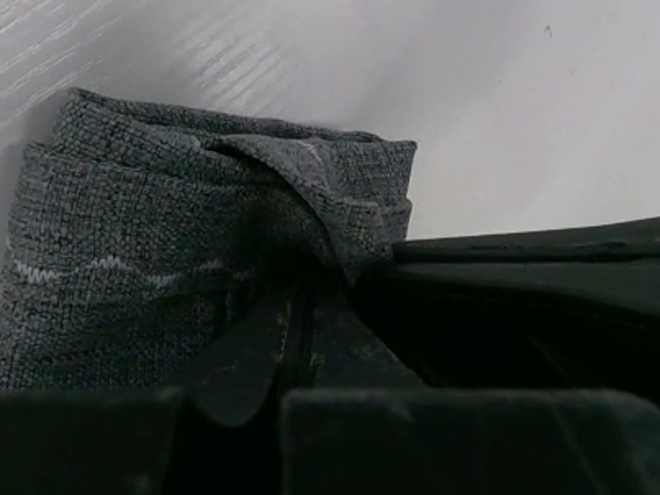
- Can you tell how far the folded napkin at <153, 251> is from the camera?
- approx. 12.0 cm
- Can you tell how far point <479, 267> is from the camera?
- approx. 10.7 cm
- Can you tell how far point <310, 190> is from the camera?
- approx. 12.2 cm
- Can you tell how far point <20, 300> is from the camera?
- approx. 11.2 cm
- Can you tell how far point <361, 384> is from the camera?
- approx. 7.8 cm
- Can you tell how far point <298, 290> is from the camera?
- approx. 11.9 cm
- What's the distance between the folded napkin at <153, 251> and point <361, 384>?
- approx. 5.8 cm
